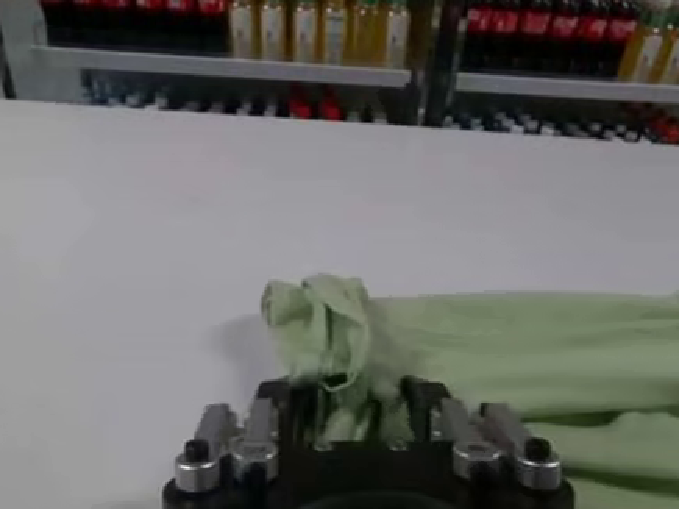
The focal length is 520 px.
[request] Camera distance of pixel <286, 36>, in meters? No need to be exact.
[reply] approximately 1.22 meters
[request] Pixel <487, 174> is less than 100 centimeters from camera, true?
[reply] yep
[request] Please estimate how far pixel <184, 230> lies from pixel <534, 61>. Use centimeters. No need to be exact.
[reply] approximately 119 centimeters
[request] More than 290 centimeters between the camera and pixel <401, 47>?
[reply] nope
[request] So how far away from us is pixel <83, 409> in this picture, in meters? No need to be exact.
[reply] approximately 0.23 meters
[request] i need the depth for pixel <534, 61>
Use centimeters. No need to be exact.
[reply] approximately 130 centimeters
